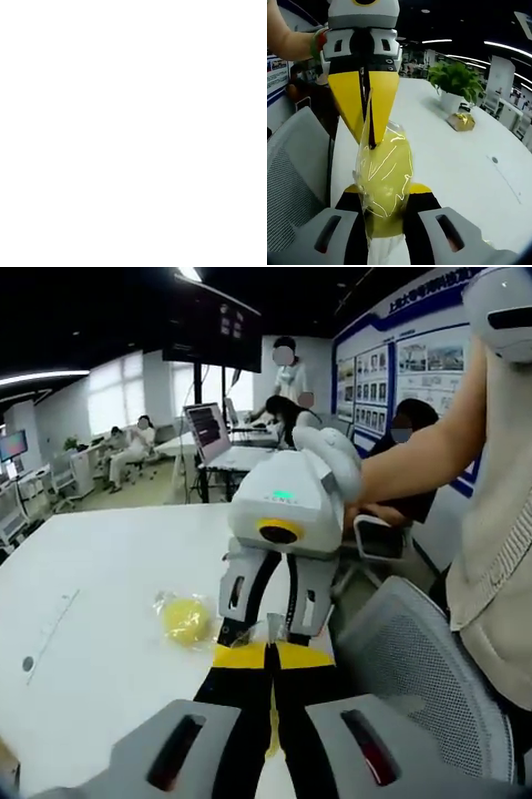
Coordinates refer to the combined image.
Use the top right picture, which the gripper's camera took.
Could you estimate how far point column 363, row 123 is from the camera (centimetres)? 6.1
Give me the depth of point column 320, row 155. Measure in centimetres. 27.6
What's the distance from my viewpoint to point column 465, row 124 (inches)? 20.1
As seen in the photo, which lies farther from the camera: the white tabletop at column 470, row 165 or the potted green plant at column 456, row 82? potted green plant
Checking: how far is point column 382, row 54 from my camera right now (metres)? 0.080
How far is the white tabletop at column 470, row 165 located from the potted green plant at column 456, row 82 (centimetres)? 43.8
